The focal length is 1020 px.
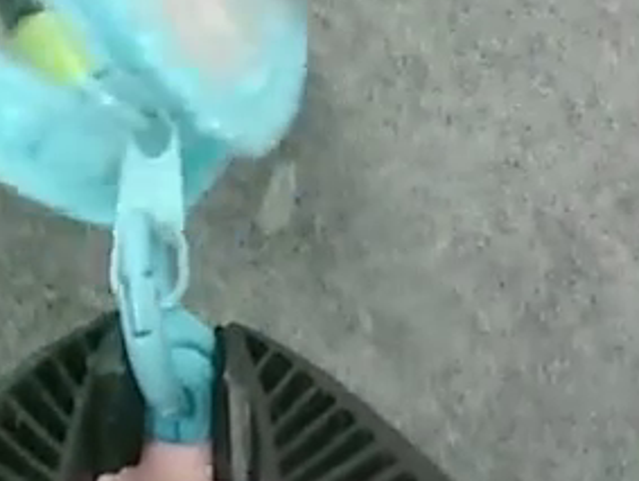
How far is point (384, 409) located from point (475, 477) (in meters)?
0.03

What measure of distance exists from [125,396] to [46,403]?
1.1 centimetres

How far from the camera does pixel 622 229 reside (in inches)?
13.41

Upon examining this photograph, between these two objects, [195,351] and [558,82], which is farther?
[558,82]

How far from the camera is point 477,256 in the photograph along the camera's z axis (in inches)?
12.65

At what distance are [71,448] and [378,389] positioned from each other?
19.7 centimetres

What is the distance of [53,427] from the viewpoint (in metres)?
0.11

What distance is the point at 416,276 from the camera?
312 millimetres

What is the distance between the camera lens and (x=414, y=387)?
0.990 feet

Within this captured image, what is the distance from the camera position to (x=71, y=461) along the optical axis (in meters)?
0.10

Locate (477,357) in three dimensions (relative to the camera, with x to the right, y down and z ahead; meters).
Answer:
(0.046, 0.034, 0.311)

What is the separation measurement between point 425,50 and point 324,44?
3.5 cm

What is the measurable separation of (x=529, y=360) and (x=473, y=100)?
3.34 inches

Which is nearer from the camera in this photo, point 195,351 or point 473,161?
point 195,351

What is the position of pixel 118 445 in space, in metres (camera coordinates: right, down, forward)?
(-0.023, 0.024, 0.119)

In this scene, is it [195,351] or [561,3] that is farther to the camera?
[561,3]

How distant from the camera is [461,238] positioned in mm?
321

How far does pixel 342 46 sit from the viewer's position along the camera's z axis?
329mm

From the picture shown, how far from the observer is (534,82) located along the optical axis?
0.35 m

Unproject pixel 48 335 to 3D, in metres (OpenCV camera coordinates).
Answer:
(-0.073, 0.026, 0.272)
